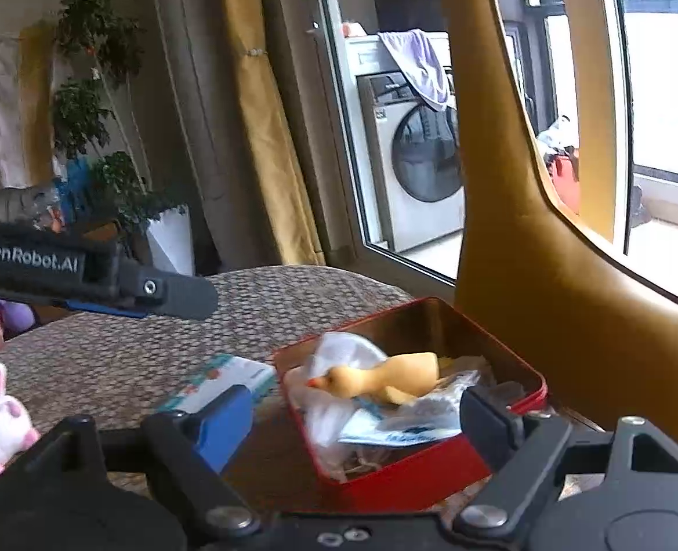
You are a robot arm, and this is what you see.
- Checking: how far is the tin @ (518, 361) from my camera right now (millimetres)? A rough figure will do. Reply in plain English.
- 321 millimeters or so.
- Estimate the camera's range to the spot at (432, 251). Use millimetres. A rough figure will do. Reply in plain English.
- Somewhere near 1958 millimeters.
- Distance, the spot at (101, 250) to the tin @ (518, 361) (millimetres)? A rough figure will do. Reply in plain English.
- Around 305 millimeters, point to point.
